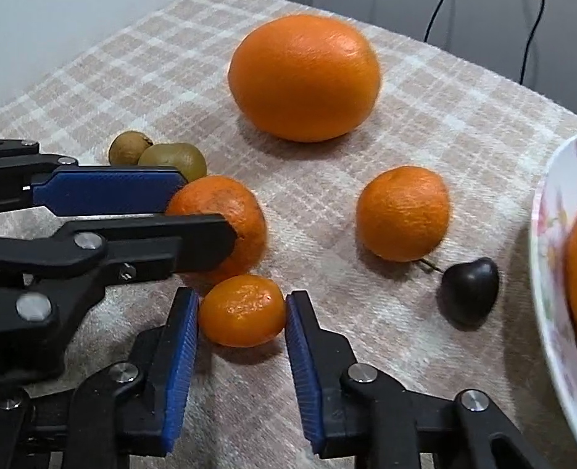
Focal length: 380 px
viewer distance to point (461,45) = 39.3 cm
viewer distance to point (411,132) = 19.3 cm
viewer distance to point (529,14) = 30.1 cm
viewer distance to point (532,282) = 10.4 cm
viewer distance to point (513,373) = 11.8 cm
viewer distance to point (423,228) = 12.7 cm
